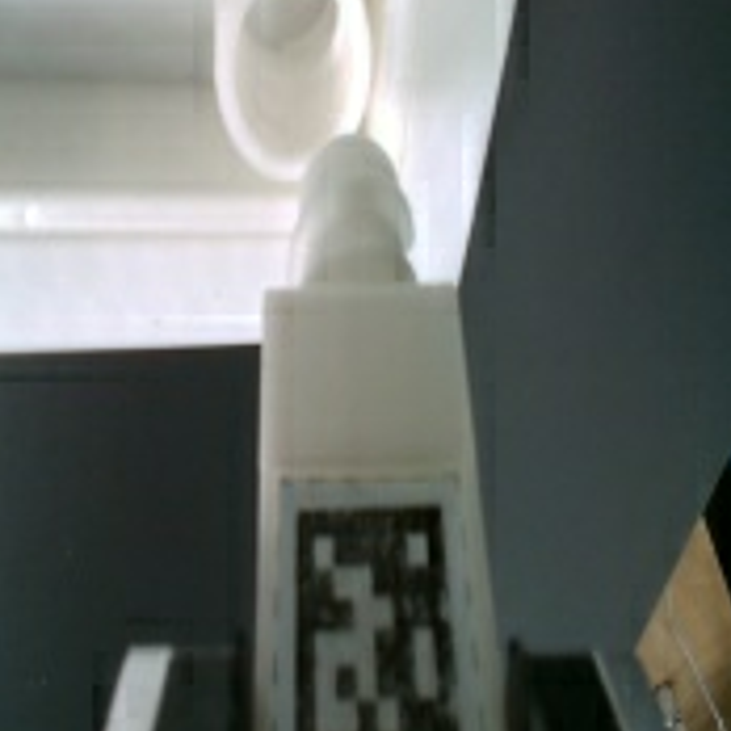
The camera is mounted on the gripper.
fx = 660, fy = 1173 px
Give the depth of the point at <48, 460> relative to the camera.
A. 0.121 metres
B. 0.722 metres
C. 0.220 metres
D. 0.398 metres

C.

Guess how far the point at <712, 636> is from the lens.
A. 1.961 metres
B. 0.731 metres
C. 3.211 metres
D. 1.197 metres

A.

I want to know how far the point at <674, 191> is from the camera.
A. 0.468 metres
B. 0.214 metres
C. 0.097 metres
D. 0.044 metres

B.

